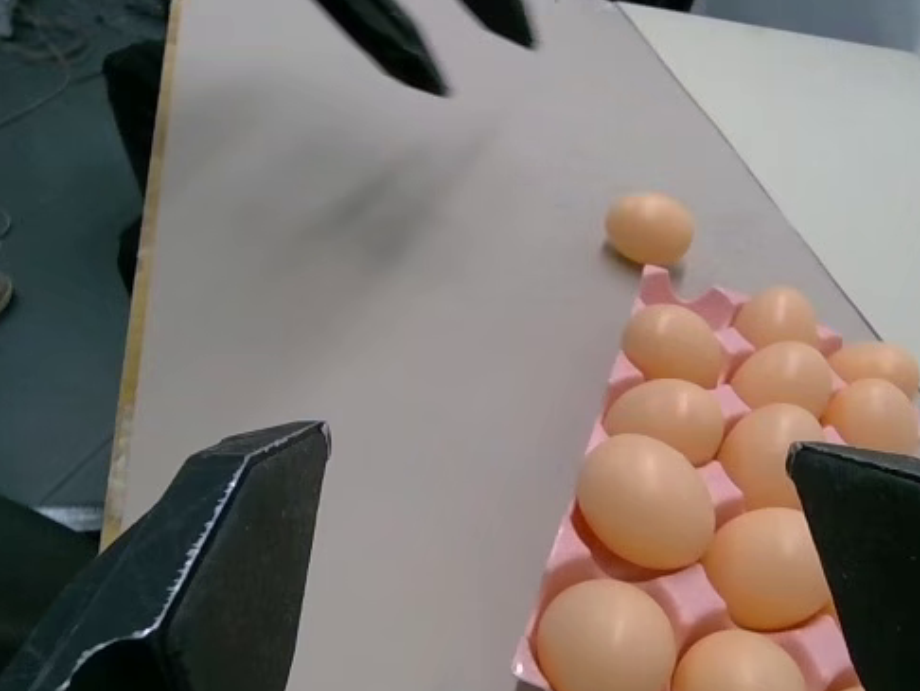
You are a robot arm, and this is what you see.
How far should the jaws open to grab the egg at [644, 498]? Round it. Just about 0.05 m.
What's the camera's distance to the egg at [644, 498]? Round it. Roughly 0.24 m.
